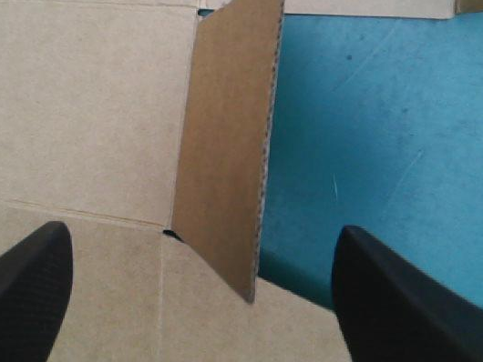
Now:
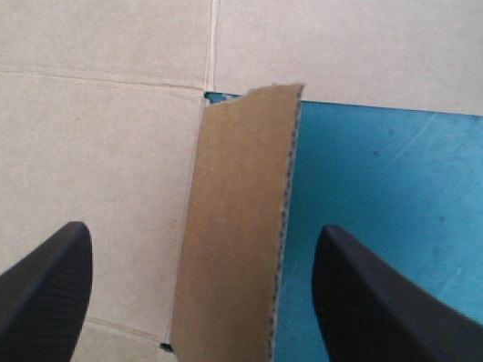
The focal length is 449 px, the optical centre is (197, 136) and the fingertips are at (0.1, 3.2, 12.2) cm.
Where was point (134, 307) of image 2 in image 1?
[139, 202]
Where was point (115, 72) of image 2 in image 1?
out of view
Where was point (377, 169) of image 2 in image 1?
[351, 71]
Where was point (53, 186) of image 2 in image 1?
[59, 102]
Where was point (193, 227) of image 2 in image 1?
[191, 124]
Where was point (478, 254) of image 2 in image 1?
[435, 139]
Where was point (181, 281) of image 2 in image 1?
[181, 173]
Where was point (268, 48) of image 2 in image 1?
out of view
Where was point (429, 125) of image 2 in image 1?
[395, 29]
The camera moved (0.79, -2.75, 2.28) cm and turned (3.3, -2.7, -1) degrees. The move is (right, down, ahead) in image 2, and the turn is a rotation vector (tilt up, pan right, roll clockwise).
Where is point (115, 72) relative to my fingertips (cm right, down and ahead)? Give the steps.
Match in image 1: out of view, so can't triangulate
Depth ≈ 19.4 cm
Right of the camera = (x - centre x) · depth / focal length = (115 - 197) · 19.4 / 449 = -3.5 cm
Down from the camera = (y - centre y) · depth / focal length = (72 - 136) · 19.4 / 449 = -2.8 cm
Offset = (right, down, depth) - fingertips = (-3.5, -2.8, 19.4) - (0.1, 3.2, 12.2) = (-3.6, -6.0, 7.2) cm
Between the fingers? no
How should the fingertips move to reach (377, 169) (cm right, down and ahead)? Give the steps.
Match in image 1: (351, 71)
Lens distortion: small
Without the rotation = (351, 71) rotated by (-3.3, 2.7, 1) degrees = (375, 99)
Shift in y = 99 - 169 = -70 px
Pixels from centre = 99 - 136 = -37 px
Depth = (focal length · move down - pixels from centre · move ahead) / shift = (449 · (-2.75) - (-37) · 2.28) / (-70) = (-1234.75 - (-84.36)) / (-70) = -1150.39 / (-70) = 16.4 cm
Right of the camera = (x - centre x) · depth / focal length = (377 - 197) · 16.4 / 449 = 6.6 cm
Down from the camera = (y - centre y) · depth / focal length = (169 - 136) · 16.4 / 449 = 1.2 cm
Offset = (right, down, depth) - fingertips = (6.6, 1.2, 16.4) - (0.1, 3.2, 12.2) = (6.5, -2.0, 4.2) cm
Between the fingers? no
